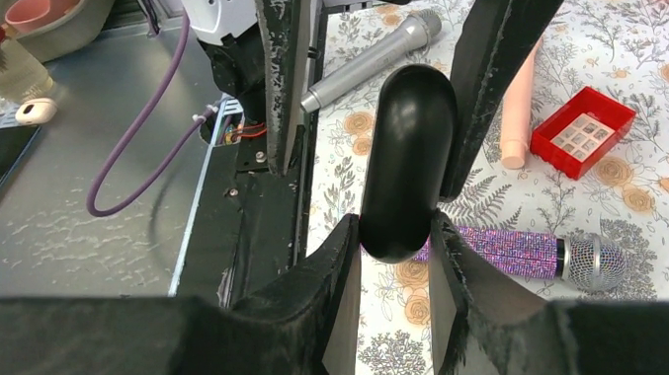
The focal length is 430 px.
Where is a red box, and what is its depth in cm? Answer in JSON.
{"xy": [592, 105], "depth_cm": 49.3}
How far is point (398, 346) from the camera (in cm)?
38.3
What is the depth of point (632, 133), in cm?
48.4
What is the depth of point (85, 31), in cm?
73.3
